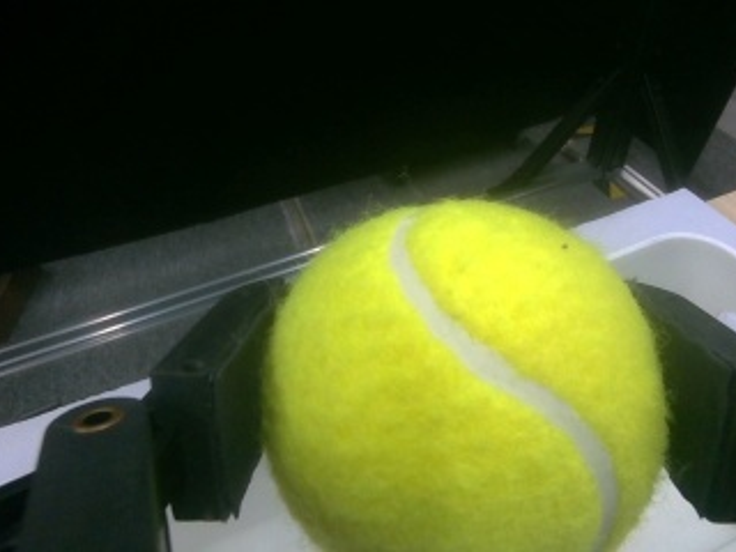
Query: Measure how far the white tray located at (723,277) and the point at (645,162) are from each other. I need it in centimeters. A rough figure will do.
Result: about 147 cm
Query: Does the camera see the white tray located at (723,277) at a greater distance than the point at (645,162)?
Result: no
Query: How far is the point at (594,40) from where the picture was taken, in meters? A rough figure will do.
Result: about 1.15 m
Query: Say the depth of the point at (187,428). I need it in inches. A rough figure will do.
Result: about 3 in
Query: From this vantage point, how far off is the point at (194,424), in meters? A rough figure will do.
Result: about 0.07 m
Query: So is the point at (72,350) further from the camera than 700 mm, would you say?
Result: yes
